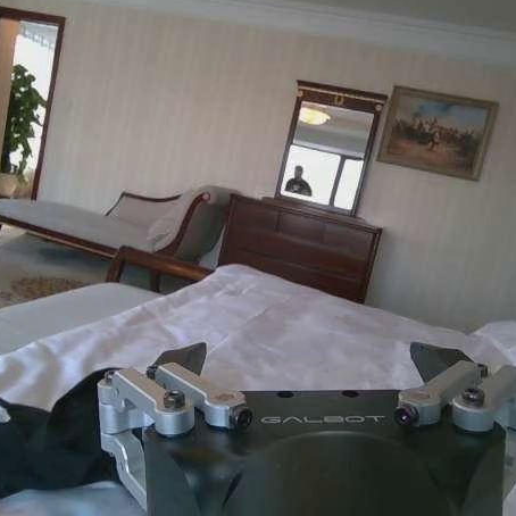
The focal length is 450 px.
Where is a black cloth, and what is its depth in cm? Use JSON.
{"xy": [39, 450], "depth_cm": 45.3}
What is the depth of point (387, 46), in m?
3.50
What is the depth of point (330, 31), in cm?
358.3
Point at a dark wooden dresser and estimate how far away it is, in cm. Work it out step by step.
Location: (324, 251)
Opposite edges: (227, 228), (371, 263)
Size in pixels = sqrt((371 - 227)^2 + (263 - 228)^2) = 148 px
Actual size ≈ 110.7 cm
Distance from the camera = focal length * actual size / size in pixels = 450 * 110.7 / 148 = 336.6 cm
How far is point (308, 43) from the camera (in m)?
3.62
